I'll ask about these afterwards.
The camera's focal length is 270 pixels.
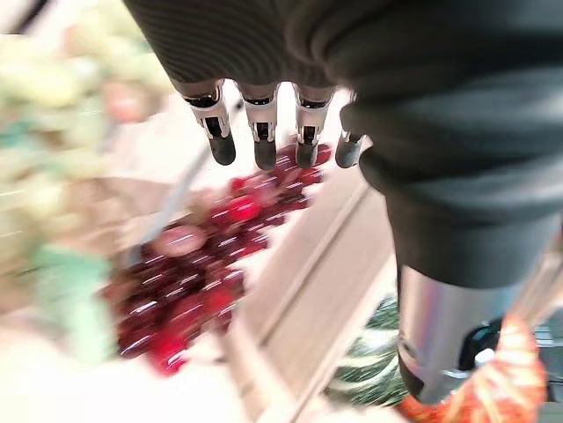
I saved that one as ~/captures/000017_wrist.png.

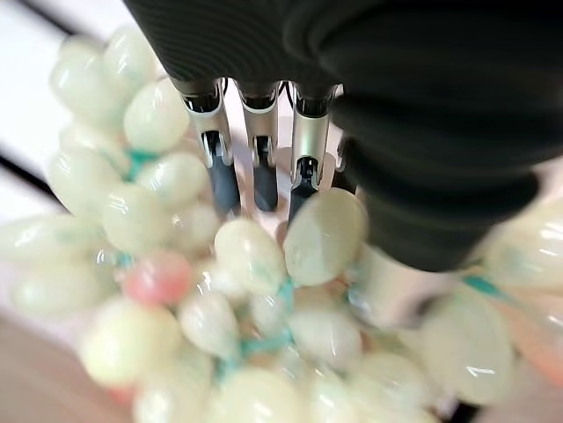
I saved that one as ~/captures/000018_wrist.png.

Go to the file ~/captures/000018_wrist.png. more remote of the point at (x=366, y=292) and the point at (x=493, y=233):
The point at (x=366, y=292)
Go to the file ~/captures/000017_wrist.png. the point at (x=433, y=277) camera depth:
5.5 centimeters
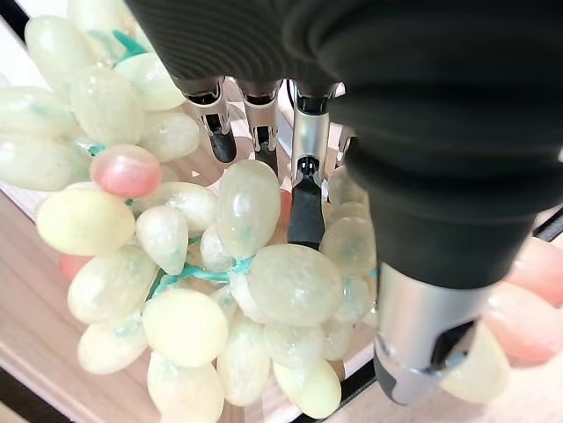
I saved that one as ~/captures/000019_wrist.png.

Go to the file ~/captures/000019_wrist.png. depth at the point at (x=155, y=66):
12.0 centimeters
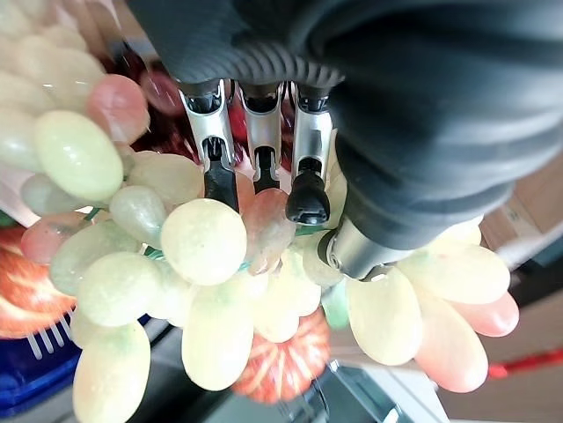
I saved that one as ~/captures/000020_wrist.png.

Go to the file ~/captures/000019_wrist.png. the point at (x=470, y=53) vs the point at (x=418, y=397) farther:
The point at (x=418, y=397)
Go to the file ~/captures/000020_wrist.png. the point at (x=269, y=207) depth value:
12.2 centimeters
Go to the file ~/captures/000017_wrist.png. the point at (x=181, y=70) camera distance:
8.1 centimeters
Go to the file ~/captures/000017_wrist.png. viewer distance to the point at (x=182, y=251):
19.4 centimeters
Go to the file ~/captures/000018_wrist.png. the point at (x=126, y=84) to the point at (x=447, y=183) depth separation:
7.1 centimeters
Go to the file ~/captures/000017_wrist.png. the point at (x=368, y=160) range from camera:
5.7 centimeters
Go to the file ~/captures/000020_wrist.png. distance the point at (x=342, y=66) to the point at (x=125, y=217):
9.7 centimeters
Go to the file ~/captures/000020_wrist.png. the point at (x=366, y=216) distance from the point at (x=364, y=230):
0.6 centimeters
